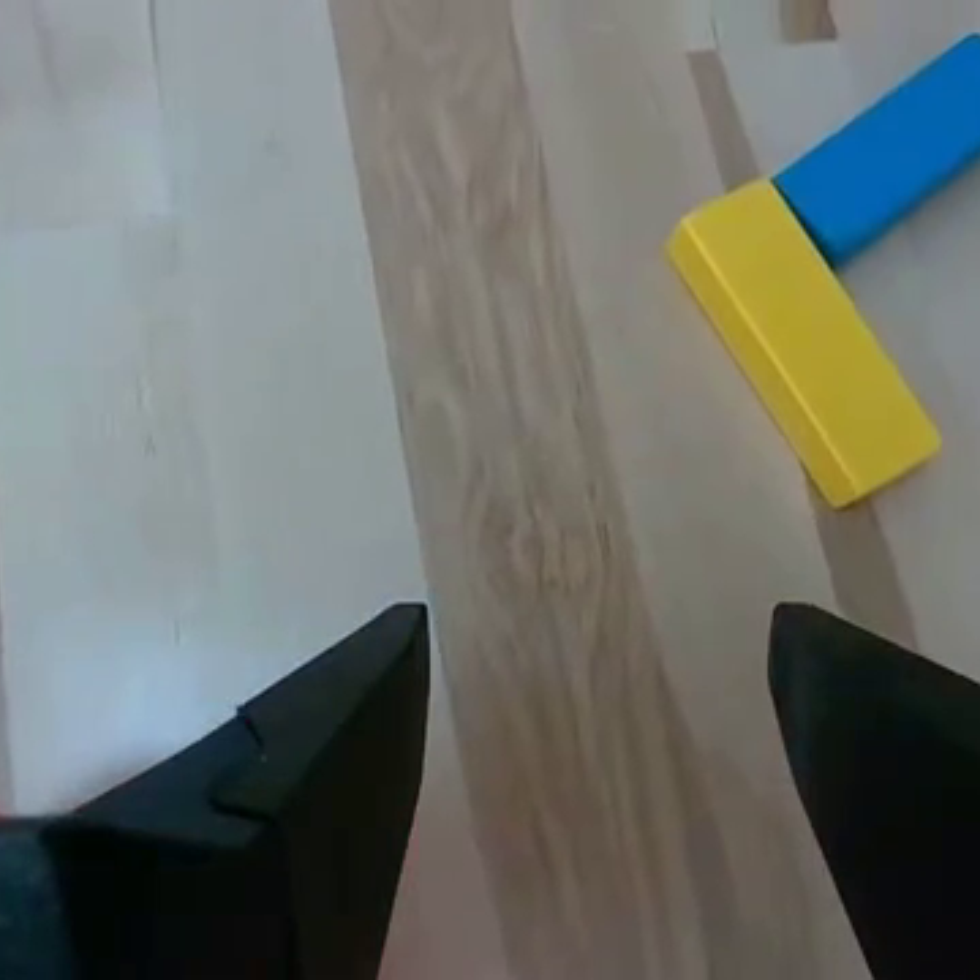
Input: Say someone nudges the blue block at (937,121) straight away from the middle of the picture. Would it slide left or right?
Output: Right.
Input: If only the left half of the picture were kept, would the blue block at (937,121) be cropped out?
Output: Yes.
